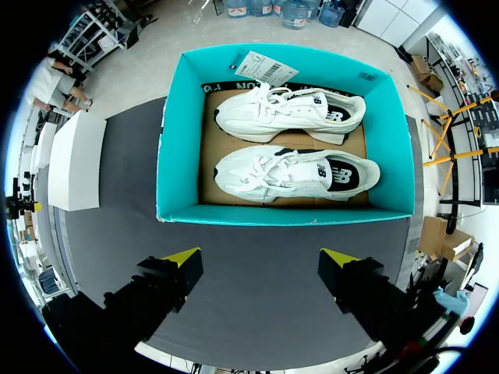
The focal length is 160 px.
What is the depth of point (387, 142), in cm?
25.0
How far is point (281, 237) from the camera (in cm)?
34.4
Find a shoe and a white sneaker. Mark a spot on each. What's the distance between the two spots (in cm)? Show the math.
Shoe: at (253, 116), depth ~ 26.4 cm
White sneaker: at (259, 173), depth ~ 24.5 cm
Offset in the image plane ~ 10.4 cm
Depth offset = 26.4 - 24.5 = 1.9 cm
Distance = sqrt(offset in the image plane**2 + depth offset**2) = sqrt(10.4**2 + 1.9**2) = 10.6 cm
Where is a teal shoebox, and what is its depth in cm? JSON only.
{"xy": [326, 69], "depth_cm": 23.3}
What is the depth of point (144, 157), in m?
0.343
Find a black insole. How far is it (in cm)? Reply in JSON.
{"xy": [345, 173], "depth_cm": 28.8}
